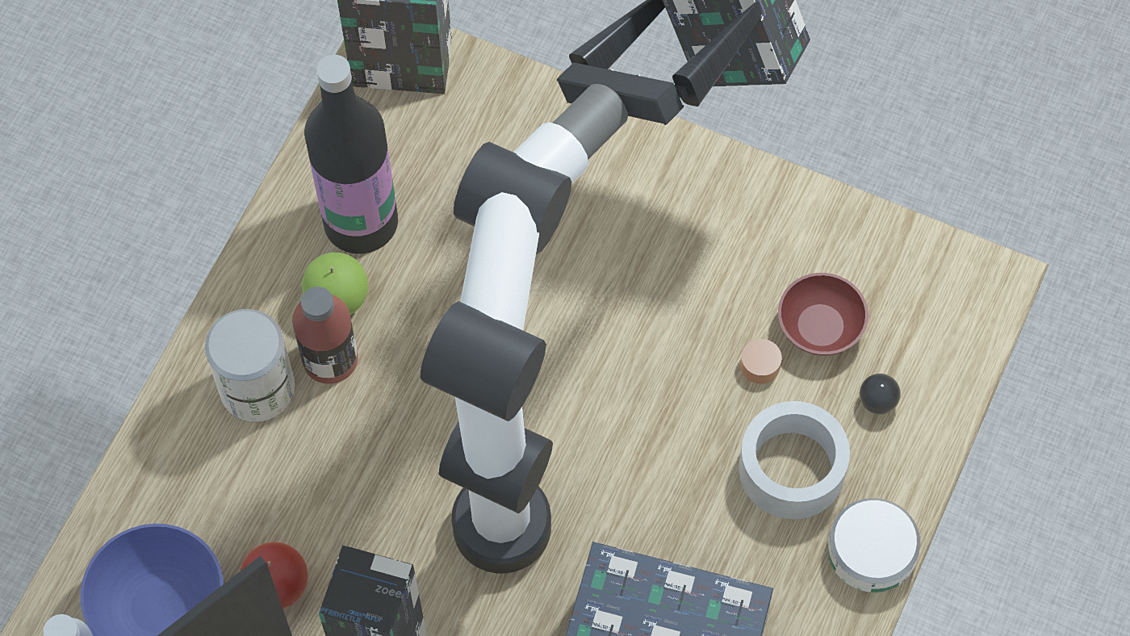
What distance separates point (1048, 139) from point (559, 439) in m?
1.401

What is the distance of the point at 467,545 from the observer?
7.726ft

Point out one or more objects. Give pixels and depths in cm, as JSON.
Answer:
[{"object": "can", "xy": [250, 365], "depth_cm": 235.2}, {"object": "cylinder", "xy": [760, 361], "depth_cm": 244.7}]

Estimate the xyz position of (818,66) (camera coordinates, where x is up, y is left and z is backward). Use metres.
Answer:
(0.365, -0.369, -3.647)

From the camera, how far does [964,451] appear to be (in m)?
2.428

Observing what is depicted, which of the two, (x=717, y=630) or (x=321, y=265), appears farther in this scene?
(x=321, y=265)

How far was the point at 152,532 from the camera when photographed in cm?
235.8

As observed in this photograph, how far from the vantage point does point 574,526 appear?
2.399 m

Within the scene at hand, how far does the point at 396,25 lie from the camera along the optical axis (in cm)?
248.2

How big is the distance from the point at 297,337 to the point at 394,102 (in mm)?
324

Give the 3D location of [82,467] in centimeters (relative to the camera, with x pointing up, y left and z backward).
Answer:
(-20.2, 65.2, -339.4)

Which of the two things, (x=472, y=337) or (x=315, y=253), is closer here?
(x=472, y=337)

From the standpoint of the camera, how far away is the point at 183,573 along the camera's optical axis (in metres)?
2.375

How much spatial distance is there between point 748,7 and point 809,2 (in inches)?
58.51

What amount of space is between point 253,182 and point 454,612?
4.403ft

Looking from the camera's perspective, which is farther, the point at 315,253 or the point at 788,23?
the point at 315,253

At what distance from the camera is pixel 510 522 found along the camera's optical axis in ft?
7.583

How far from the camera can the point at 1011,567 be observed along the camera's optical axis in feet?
10.905
